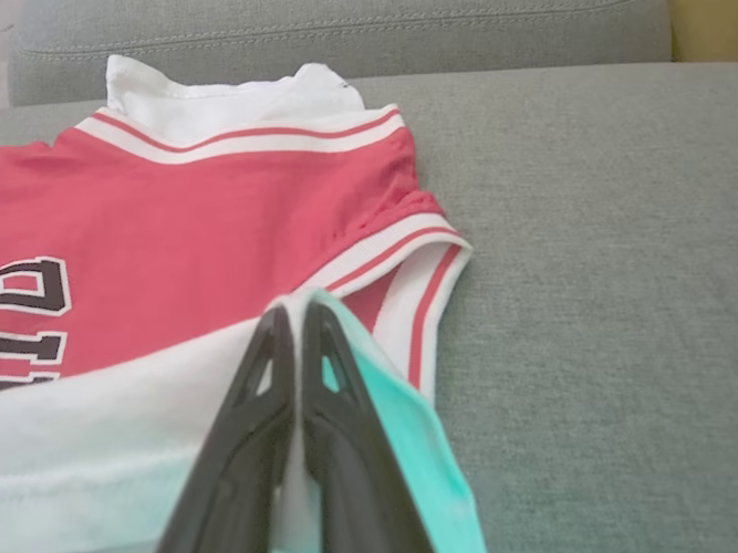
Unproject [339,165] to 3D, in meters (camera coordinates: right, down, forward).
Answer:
(-0.013, -0.045, 0.223)

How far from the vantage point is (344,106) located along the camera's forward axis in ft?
0.84

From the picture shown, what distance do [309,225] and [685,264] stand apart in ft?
0.43

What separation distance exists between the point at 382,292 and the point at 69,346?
105 mm

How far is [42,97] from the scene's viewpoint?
40.8 centimetres

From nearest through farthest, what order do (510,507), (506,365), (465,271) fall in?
(510,507)
(506,365)
(465,271)

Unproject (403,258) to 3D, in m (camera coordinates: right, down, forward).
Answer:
(0.011, -0.006, 0.184)

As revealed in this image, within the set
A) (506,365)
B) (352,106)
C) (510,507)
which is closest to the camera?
(510,507)

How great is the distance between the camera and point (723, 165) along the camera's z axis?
241 millimetres

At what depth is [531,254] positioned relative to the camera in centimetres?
20.3

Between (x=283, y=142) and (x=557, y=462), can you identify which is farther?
(x=283, y=142)

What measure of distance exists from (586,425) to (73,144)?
0.747 ft

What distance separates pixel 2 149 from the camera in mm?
231

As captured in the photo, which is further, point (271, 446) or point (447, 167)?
point (447, 167)

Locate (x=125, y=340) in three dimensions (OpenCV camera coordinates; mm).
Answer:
(-79, 21, 169)

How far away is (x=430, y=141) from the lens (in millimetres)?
252

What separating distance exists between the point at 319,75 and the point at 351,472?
0.25 metres

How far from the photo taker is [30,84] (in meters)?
0.41

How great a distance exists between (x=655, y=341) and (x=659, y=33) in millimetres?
354

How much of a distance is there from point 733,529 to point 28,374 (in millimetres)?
202

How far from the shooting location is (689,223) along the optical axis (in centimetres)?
21.6

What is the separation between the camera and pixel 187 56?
40.1 centimetres
